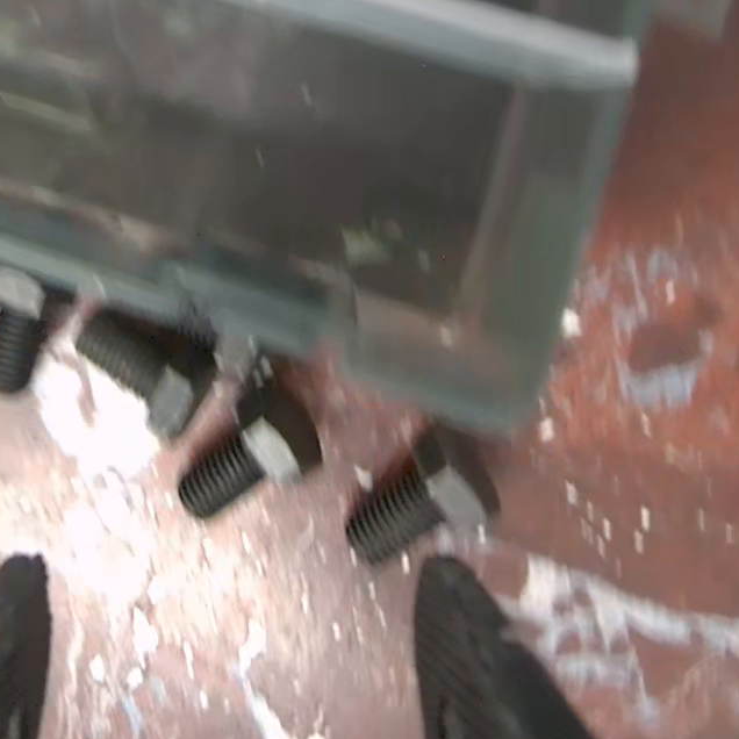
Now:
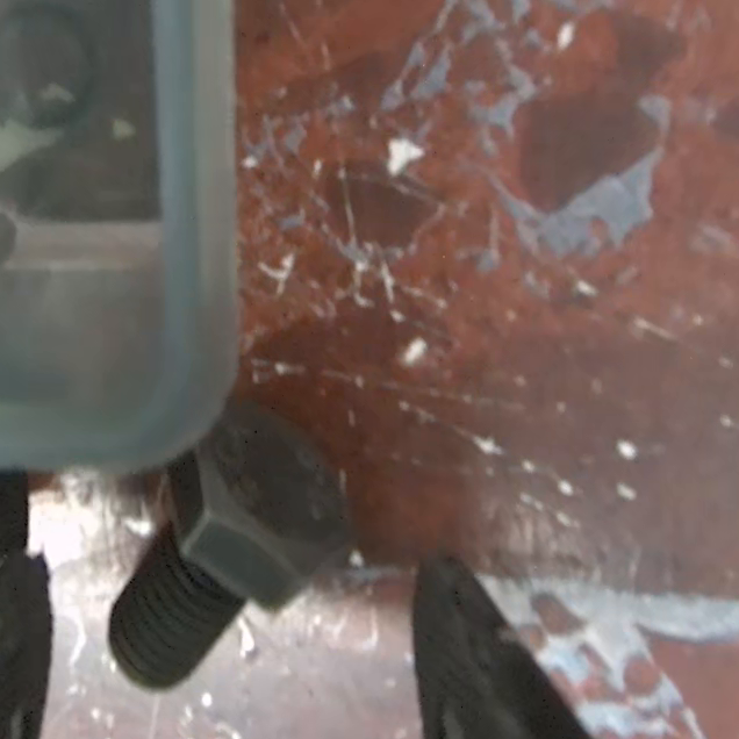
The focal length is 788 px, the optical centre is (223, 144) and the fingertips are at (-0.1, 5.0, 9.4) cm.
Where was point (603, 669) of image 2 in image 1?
[600, 636]
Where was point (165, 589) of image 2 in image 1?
[397, 508]
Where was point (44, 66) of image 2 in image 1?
[393, 215]
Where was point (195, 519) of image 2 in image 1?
[437, 471]
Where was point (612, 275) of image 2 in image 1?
[662, 422]
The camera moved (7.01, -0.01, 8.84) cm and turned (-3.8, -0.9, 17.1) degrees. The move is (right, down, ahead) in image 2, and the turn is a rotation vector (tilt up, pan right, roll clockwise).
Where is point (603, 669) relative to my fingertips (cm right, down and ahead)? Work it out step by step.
In image 1: (600, 636)
Lens distortion: small
With the camera's turn undone = (600, 636) rotated by (3.8, 0.9, -17.1) degrees = (720, 442)
Shift in y = 442 − 669 = -227 px
Pixels from centre = 442 − 144 = 298 px
Depth = (focal length × move down − pixels from centre × move ahead) ÷ shift = (788 × (-0.01) − 298 × 8.84) ÷ (-227) = (-7.88 − 2634.32) ÷ (-227) = -2642.2 ÷ (-227) = 11.6 cm
Right of the camera ≈ 5.6 cm
Down from the camera ≈ 7.3 cm
From the fingertips = (right, down, depth) − fingertips = (5.6, 7.3, 11.6) − (-0.1, 5.0, 9.4) = (5.7, 2.3, 2.2) cm
Is that point where the fingertips would close? no
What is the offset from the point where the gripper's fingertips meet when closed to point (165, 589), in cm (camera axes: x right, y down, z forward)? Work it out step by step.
In image 1: (397, 508)
Lens distortion: small
With the camera's turn undone = (397, 508) rotated by (3.8, 0.9, -17.1) degrees = (495, 382)
Shift in x = 495 − 165 = 330 px
Pixels from centre = 495 − 223 = 272 px
Depth = (focal length × move right − pixels from centre × move ahead) ÷ shift = (788 × 7.01 − 272 × 8.84) ÷ 330 = (5523.88 − 2404.48) ÷ 330 = 3119.4 ÷ 330 = 9.5 cm
Right of the camera ≈ -0.7 cm
Down from the camera ≈ 5.0 cm
From the fingertips = (right, down, depth) − fingertips = (-0.7, 5.0, 9.5) − (-0.1, 5.0, 9.4) = (-0.6, 0.0, 0.1) cm
Is that point where the fingertips would close? yes
